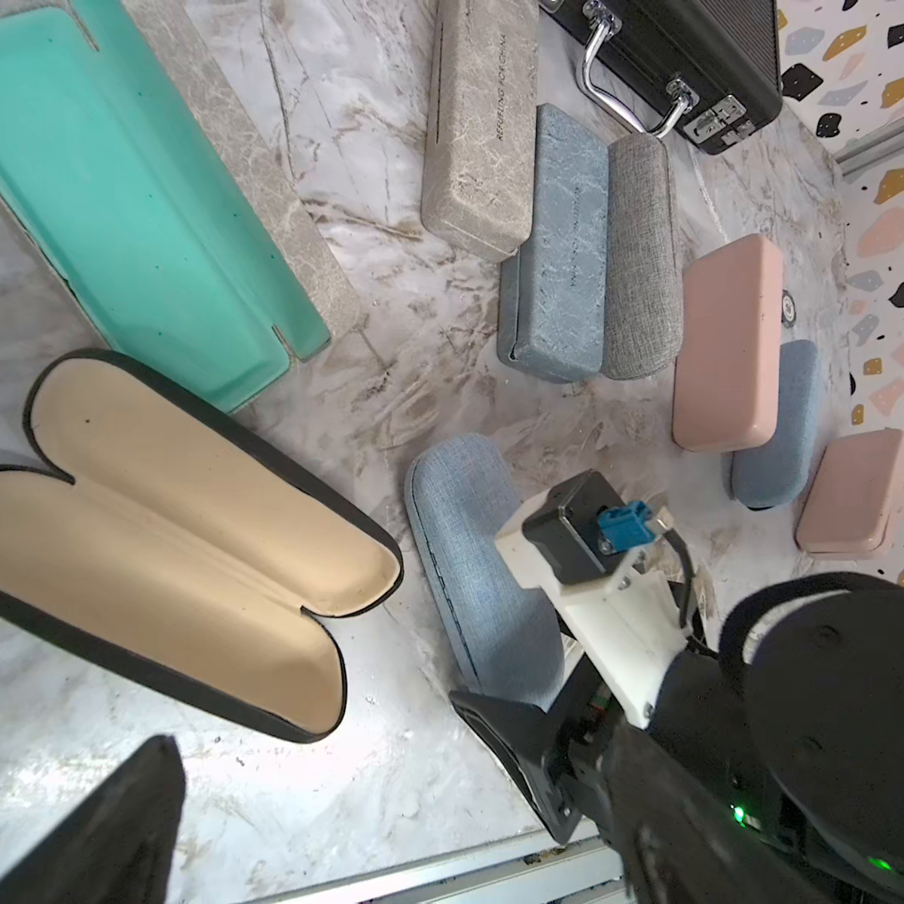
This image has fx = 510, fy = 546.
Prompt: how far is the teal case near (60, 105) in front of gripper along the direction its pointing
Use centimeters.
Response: Looks like 18.6 centimeters.

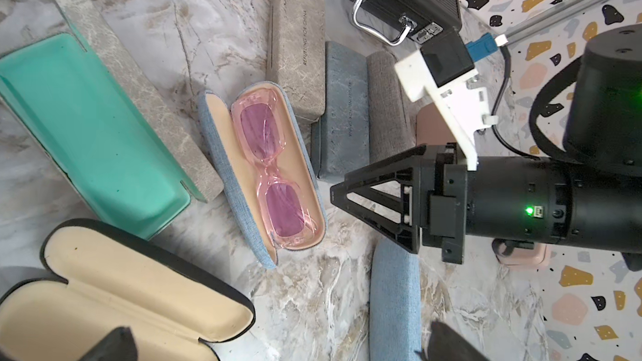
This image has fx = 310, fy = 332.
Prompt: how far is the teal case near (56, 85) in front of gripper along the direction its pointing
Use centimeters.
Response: Looks like 17.6 centimeters.

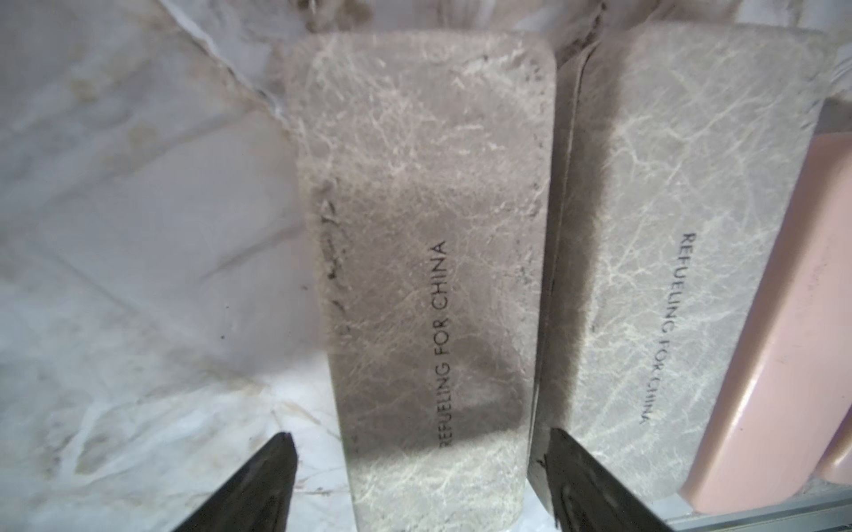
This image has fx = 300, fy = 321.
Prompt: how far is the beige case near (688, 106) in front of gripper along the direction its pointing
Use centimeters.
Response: Looks like 2.4 centimeters.

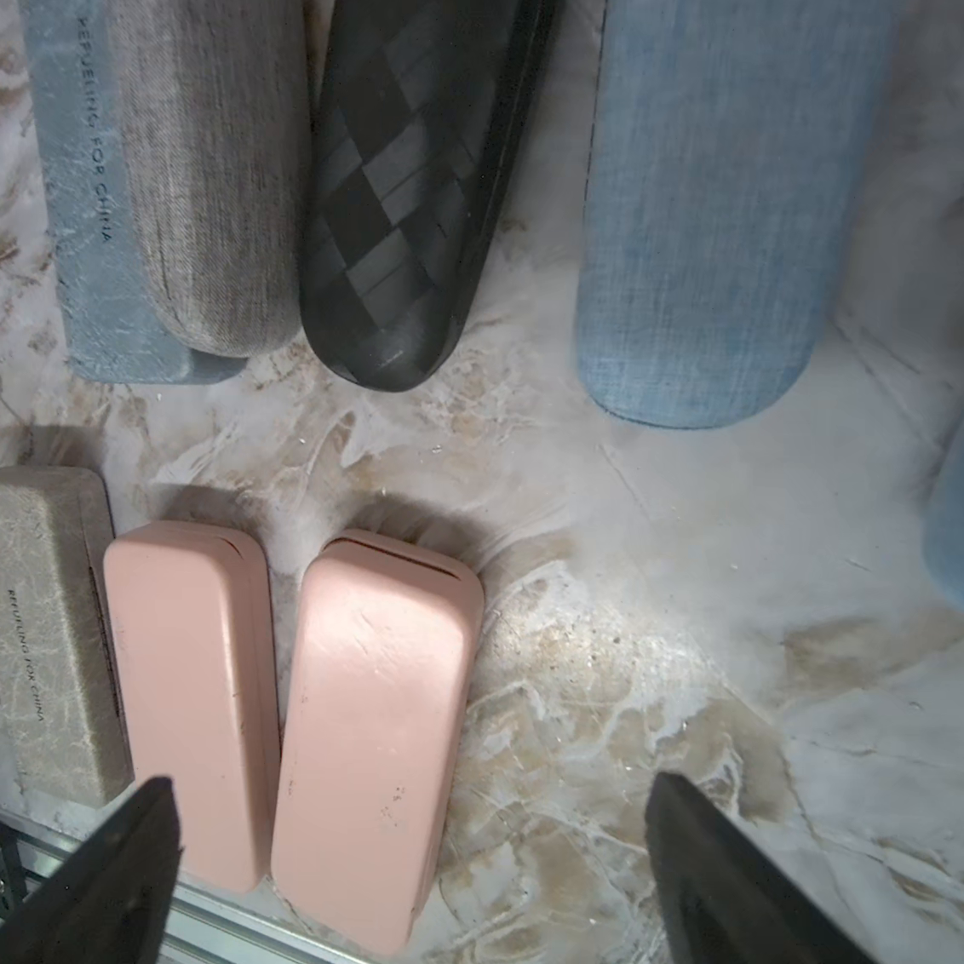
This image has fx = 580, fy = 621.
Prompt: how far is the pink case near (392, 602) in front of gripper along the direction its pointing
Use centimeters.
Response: Looks like 9.9 centimeters.

